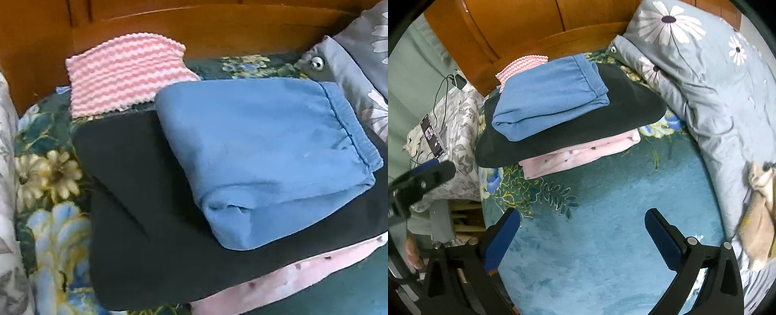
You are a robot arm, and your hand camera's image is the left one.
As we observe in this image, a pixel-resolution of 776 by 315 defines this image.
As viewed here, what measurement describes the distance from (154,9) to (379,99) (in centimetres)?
43.8

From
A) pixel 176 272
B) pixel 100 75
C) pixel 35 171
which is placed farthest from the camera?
pixel 100 75

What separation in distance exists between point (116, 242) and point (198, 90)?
171 mm

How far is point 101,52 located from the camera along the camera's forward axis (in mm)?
500

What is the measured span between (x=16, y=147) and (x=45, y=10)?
21.2 cm

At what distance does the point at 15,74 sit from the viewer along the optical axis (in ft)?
1.483

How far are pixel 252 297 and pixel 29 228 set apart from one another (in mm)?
300

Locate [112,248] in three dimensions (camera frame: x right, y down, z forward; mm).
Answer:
(-72, 73, 248)

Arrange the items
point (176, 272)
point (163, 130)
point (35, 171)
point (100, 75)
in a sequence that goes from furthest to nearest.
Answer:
point (100, 75)
point (35, 171)
point (163, 130)
point (176, 272)

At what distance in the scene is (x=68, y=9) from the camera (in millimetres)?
413

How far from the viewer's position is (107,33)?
484 millimetres

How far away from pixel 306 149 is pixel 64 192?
0.307 m

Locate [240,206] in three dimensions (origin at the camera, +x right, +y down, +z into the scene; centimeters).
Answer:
(3.6, 3.8, 23.6)

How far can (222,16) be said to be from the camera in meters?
0.545

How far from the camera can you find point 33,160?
0.417m

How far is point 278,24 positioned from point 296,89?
33.6cm

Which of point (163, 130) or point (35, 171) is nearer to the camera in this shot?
point (163, 130)

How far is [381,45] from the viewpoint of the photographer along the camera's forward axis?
49.2 centimetres

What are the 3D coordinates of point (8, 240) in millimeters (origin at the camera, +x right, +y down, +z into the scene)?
(-208, 75, 284)

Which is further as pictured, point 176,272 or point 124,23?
point 124,23

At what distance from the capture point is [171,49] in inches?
21.31

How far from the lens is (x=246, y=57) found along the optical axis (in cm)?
62.8
